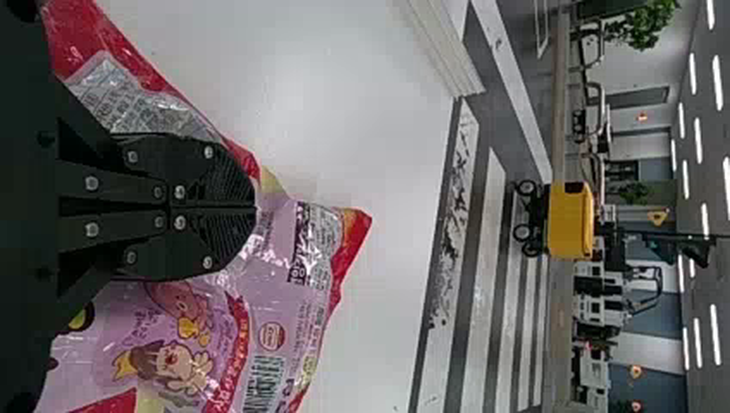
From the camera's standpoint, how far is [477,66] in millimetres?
3014

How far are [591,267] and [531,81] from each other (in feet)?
16.154

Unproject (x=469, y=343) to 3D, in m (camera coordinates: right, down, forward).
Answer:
(0.733, 1.034, 2.780)

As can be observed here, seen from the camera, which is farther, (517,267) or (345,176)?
(517,267)

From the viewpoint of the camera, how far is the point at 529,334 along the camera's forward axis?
14.711 ft

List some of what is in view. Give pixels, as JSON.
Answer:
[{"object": "barcode", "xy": [262, 382]}]

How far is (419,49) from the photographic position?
457 millimetres

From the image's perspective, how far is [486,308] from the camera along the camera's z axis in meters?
3.137

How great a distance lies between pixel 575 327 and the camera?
327.39 inches

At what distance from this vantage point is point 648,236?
512.1 centimetres

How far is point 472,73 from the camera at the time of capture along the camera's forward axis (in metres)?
0.512

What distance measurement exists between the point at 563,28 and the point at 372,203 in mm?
8091

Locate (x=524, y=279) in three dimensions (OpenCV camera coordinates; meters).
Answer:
(1.768, 0.863, 4.299)

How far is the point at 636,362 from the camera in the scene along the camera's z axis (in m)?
10.724

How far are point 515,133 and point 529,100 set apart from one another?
0.895m

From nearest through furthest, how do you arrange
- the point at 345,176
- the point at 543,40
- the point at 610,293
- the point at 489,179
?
the point at 345,176 < the point at 489,179 < the point at 543,40 < the point at 610,293

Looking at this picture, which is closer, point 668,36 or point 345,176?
point 345,176

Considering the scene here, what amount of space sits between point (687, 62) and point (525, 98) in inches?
298.59
